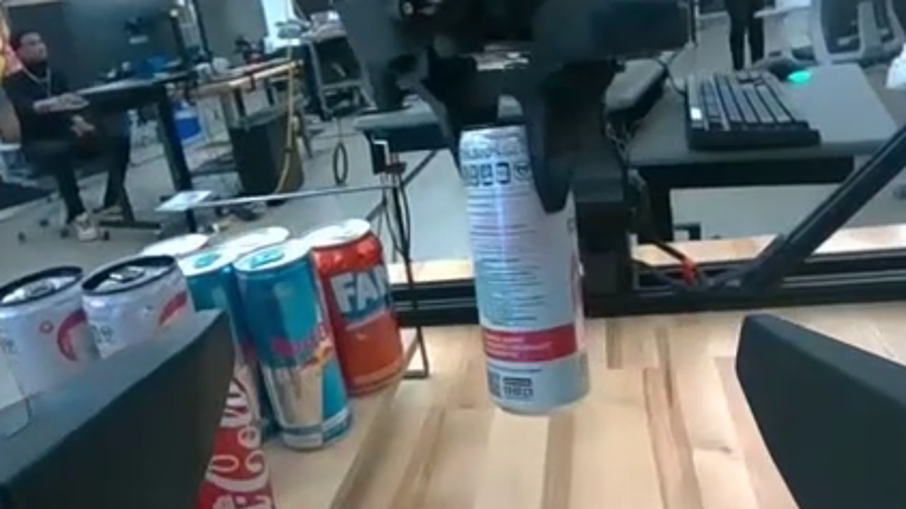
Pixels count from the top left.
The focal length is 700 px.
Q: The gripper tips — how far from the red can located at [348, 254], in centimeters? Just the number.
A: 39.5
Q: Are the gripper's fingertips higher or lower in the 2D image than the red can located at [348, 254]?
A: lower
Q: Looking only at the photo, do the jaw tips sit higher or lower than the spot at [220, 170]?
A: lower
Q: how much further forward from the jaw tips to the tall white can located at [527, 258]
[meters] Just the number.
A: 0.233
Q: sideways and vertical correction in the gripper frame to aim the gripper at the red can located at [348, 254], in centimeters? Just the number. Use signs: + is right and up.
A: (-6.6, -13.8)
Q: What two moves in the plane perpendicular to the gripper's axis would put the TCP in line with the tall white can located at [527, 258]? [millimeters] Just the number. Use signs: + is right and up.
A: (41, -85)
